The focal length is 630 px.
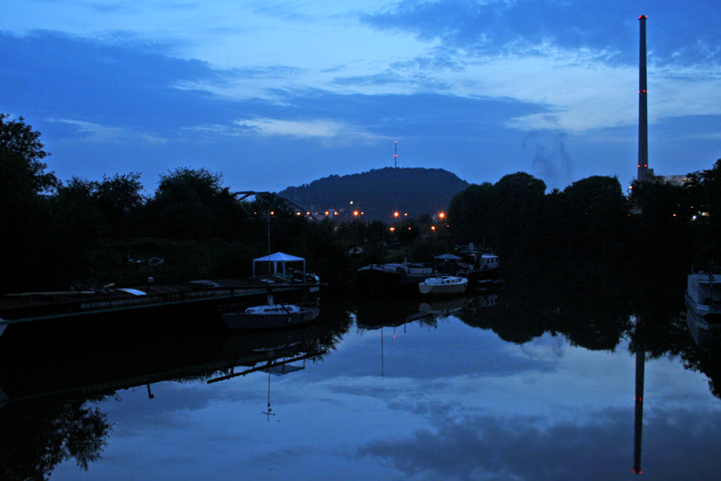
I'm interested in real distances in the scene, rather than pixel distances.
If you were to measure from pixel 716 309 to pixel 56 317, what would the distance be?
956 inches

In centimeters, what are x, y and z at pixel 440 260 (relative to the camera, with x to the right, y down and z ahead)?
(638, 164, 4980)

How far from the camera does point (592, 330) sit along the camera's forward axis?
25.4 metres

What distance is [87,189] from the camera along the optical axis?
47.9 metres

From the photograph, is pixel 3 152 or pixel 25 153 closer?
pixel 3 152

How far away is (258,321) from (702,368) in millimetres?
15022

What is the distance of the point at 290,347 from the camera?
22.0m

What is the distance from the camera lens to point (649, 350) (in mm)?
21089

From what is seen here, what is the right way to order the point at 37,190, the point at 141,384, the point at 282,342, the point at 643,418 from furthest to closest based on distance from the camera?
the point at 37,190, the point at 282,342, the point at 141,384, the point at 643,418

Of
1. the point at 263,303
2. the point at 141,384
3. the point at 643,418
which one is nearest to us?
the point at 643,418

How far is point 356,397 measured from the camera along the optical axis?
50.2ft

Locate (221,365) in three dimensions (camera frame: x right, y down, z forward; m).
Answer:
(-4.21, 3.81, 19.07)

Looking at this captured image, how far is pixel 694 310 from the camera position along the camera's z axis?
27370mm

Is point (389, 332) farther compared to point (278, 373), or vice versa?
point (389, 332)

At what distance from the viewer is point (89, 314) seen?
2076 centimetres

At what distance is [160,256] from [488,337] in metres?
24.2

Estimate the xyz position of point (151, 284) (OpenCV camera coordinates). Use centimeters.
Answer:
(-991, 210, 2983)

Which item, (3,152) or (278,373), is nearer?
(278,373)

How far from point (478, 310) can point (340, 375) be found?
1646 centimetres

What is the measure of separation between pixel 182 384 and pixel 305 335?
7934mm

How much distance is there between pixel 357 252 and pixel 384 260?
3.16m

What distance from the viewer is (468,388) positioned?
1610 centimetres

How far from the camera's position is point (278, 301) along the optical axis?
1130 inches
